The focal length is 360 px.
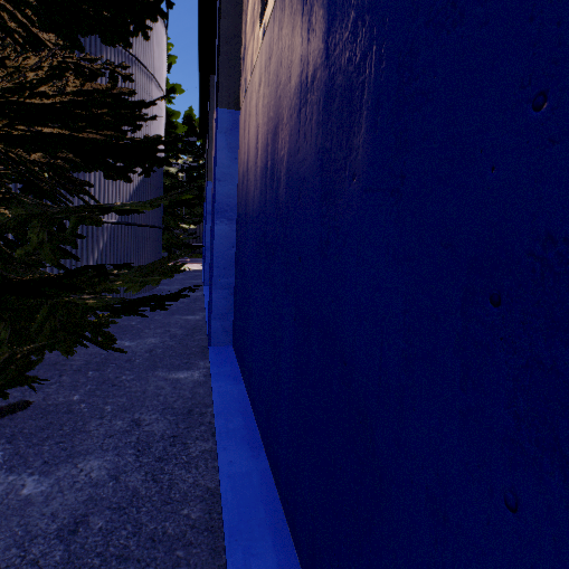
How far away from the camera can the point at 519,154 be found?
0.83 meters

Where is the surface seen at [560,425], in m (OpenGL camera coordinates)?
(0.59, -0.30, -0.76)

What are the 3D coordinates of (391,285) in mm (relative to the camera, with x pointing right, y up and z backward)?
(437, 0, -1426)

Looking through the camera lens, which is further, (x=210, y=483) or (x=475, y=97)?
(x=210, y=483)

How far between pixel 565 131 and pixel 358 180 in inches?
41.6

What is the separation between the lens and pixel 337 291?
201 centimetres

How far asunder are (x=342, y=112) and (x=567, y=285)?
156 centimetres

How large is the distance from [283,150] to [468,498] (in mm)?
3044

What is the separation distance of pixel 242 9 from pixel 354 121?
738 cm

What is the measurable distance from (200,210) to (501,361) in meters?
40.4

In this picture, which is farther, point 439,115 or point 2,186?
point 2,186

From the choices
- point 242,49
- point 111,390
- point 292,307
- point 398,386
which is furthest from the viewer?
point 242,49

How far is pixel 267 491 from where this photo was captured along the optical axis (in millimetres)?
3463

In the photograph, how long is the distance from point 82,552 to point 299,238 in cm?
282

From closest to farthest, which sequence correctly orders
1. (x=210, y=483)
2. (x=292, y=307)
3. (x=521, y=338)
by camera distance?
(x=521, y=338)
(x=292, y=307)
(x=210, y=483)

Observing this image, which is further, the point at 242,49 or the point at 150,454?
the point at 242,49

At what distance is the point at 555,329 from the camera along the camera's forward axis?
0.76 metres

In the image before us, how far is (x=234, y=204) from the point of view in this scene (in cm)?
761

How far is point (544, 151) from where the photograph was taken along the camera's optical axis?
761mm

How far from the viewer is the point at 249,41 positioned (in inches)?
235

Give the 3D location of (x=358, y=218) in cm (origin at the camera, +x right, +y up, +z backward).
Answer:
(37, 33, -173)

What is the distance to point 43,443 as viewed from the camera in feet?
14.1

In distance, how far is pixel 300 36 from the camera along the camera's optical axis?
9.17ft
